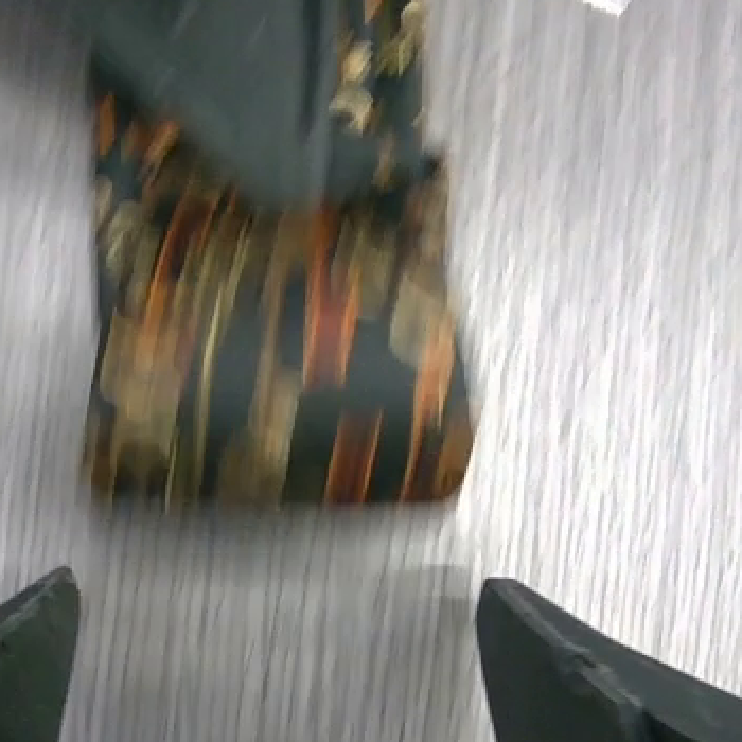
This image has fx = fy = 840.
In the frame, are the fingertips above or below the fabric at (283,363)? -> Below.
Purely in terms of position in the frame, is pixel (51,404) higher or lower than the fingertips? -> Higher.
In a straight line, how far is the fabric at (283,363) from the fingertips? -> Around 4.0 centimetres.
